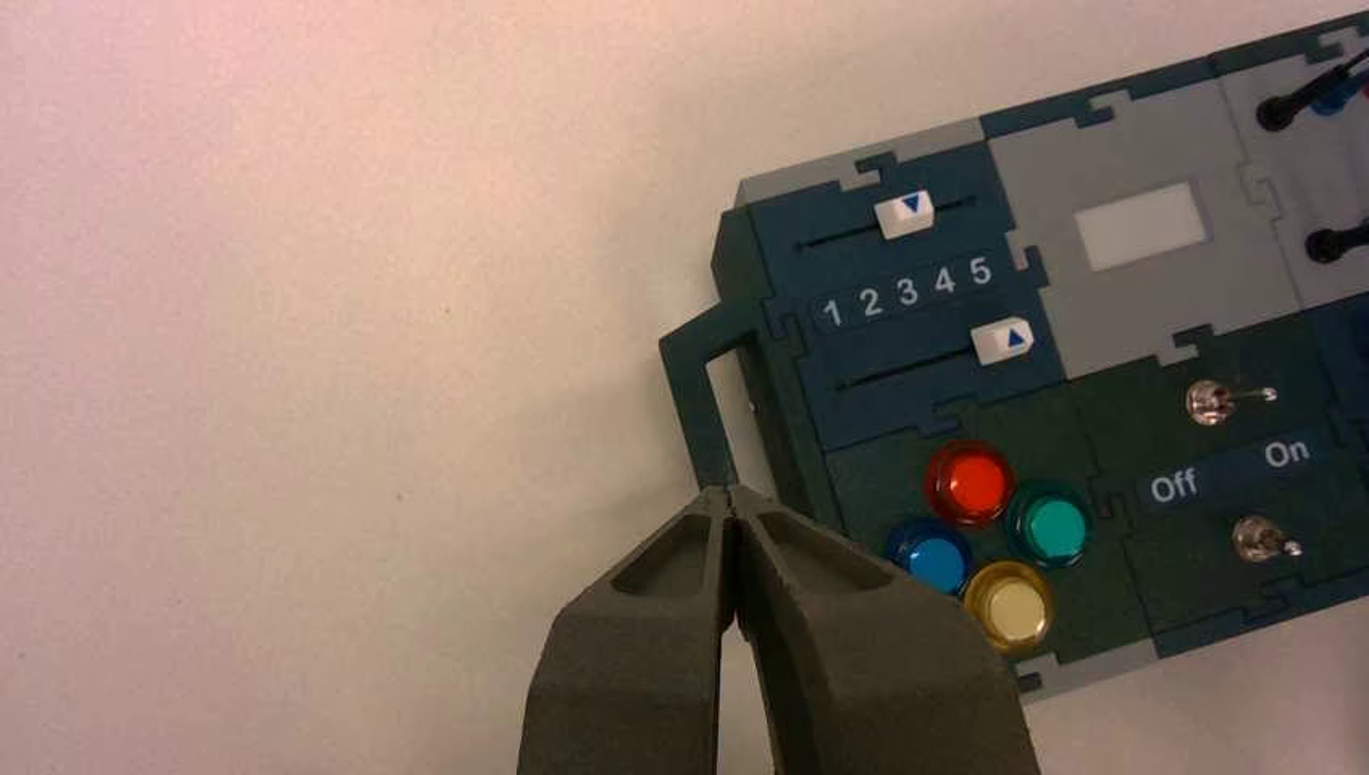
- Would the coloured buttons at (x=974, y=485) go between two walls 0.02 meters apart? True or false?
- False
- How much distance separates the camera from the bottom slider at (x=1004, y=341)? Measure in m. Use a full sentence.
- The bottom slider at (x=1004, y=341) lies at roughly 0.251 meters from the camera.
